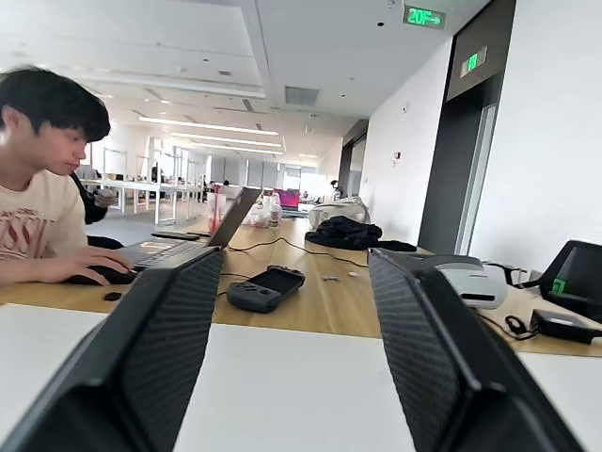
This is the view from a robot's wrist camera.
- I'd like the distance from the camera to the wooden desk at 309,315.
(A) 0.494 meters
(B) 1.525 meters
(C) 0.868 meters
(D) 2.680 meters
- A
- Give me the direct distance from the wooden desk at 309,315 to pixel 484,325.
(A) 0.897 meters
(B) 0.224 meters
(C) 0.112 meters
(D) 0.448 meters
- D
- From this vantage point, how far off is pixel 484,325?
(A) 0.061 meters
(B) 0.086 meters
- A
